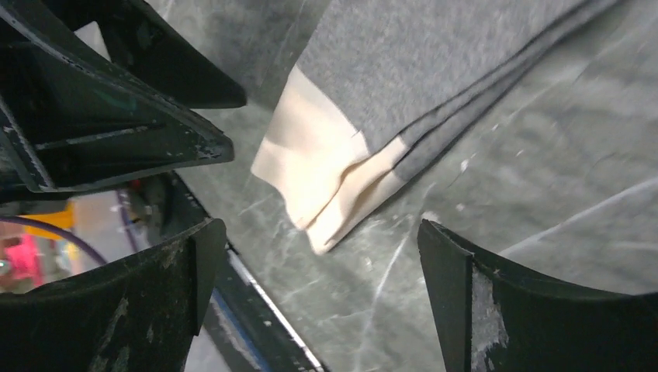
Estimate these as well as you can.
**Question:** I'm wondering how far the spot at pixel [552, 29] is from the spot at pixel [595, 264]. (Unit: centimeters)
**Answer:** 7.8 cm

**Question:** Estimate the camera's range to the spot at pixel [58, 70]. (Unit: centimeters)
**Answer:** 13.4 cm

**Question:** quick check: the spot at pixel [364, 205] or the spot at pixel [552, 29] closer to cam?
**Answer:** The spot at pixel [552, 29]

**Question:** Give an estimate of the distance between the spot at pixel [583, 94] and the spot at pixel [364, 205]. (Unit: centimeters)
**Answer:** 9.5 cm

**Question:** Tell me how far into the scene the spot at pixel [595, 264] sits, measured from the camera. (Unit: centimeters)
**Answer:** 11.2 cm

